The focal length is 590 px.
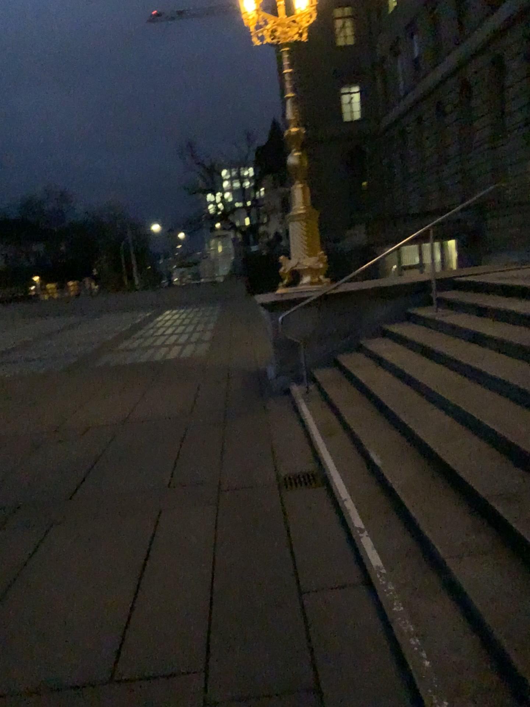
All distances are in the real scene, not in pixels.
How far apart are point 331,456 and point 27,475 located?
2.43 meters

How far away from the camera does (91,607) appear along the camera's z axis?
9.38 ft

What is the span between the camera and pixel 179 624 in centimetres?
267

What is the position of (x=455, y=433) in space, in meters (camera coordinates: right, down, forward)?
(1.17, 0.54, 3.59)

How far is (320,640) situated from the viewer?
8.10ft

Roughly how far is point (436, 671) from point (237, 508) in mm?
1929

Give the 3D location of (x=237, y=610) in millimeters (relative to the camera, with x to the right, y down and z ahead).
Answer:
(-123, 1231, 2740)

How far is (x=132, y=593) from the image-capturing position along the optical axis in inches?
116

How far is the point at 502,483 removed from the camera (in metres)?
2.88

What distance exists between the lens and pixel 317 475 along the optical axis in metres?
4.27

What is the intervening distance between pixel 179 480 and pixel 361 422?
1488 mm

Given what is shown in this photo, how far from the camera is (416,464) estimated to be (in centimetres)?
354

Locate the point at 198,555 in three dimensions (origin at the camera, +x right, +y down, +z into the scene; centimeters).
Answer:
(-36, 116, 327)

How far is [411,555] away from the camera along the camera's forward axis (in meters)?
2.82

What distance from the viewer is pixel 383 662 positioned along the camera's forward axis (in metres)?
2.29

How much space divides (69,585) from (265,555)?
104 cm
